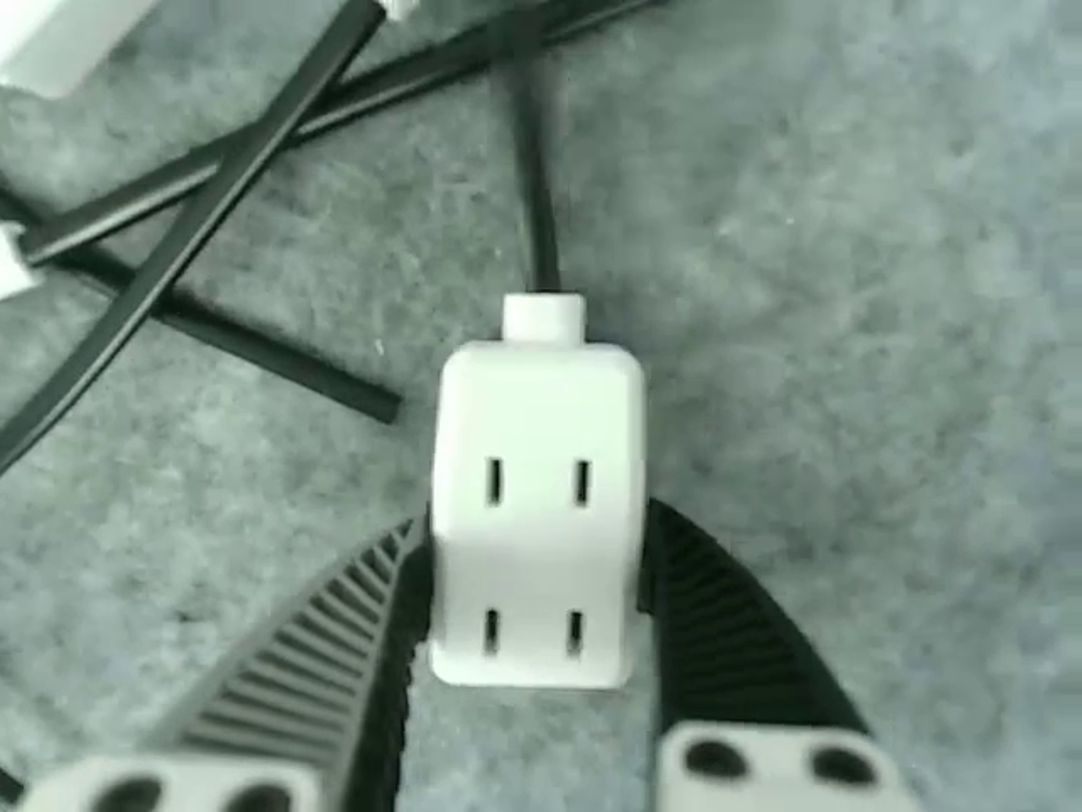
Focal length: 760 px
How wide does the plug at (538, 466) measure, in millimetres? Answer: Around 30 millimetres, I'd say.
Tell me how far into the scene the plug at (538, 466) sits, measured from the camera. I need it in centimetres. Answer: Around 10.6 centimetres.
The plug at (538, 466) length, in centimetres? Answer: That's around 5.5 centimetres.
